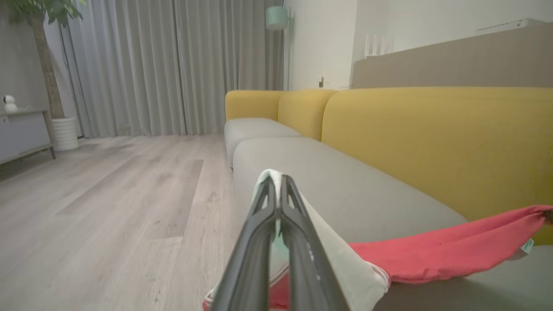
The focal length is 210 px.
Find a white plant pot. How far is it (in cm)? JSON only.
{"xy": [66, 143], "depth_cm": 226.9}
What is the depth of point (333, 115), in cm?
131.4
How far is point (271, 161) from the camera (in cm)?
88.1
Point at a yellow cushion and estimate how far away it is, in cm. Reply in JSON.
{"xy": [459, 139], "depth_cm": 59.5}
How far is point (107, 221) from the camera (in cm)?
106.2
